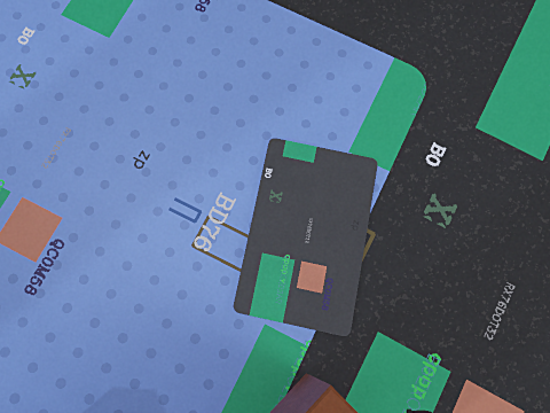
Estimate depth: the card at 307,238.
Answer:
0.252 meters
Tell me the distance between the camera and pixel 279,150.
Answer:
0.261 meters
depth of pixel 298,34
Answer:
0.278 meters
Guess how far pixel 547,148 is from the lens.
Answer:
0.272 meters
Depth to pixel 374,32, please.
Answer:
0.282 meters
What's the range from the camera to pixel 455,189?
Answer:
0.264 meters
